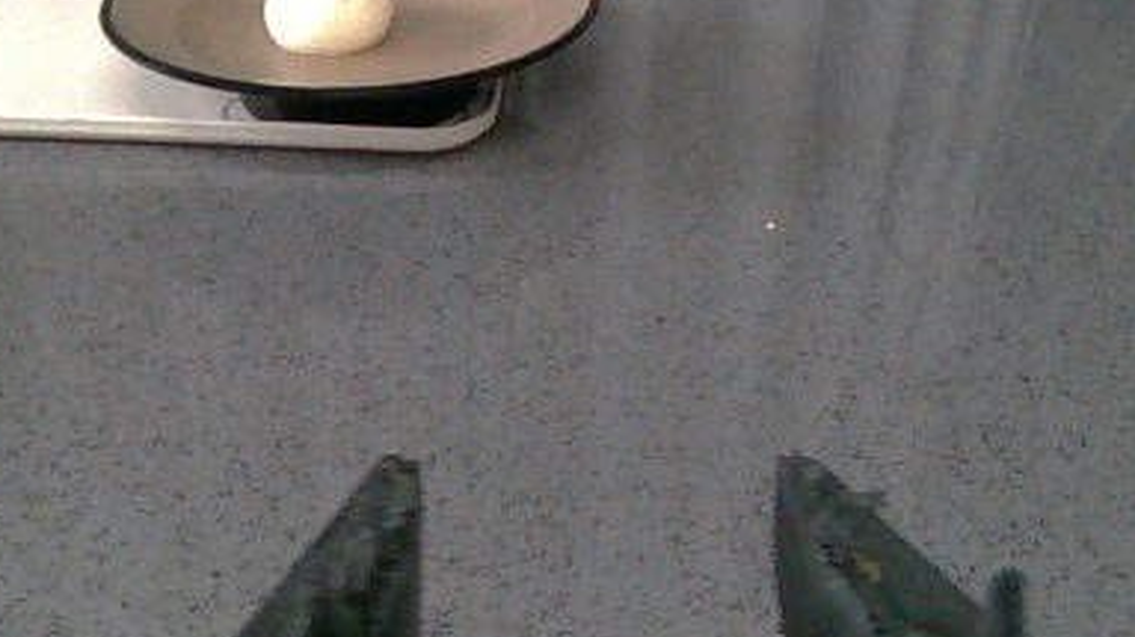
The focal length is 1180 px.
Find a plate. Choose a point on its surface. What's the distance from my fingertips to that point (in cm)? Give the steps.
Where the fingertips would meet: pixel (571, 490), depth ≈ 10.0 cm
Plate: pixel (487, 1), depth ≈ 58.3 cm
Ahead = object depth - fingertip depth = 58.3 - 10.0 = 48.3 cm
Right of the fingertips ≈ -0.4 cm
Down from the fingertips ≈ -13.3 cm
Distance = sqrt(ahead^2 + right^2 + down^2) = sqrt(48.3^2 + (-0.4)^2 + (-13.3)^2) = 50.1 cm
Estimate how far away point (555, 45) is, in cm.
48.5
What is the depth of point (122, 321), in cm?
40.6
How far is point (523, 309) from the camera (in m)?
0.411
